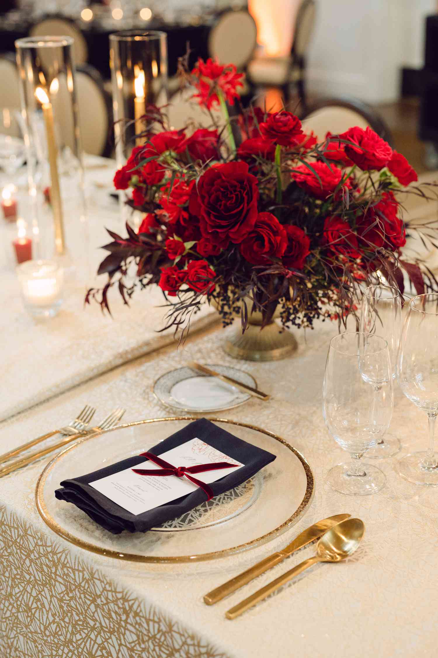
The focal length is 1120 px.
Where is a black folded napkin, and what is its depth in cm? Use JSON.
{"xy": [175, 506], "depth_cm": 124.6}
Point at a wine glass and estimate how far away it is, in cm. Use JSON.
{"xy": [391, 331], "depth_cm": 147.1}
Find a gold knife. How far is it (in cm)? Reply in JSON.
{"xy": [274, 558], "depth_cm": 119.4}
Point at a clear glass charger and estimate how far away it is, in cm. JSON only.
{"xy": [197, 525], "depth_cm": 124.8}
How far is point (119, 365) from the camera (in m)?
1.66
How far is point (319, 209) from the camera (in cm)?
153.7
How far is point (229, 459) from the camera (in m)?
1.34
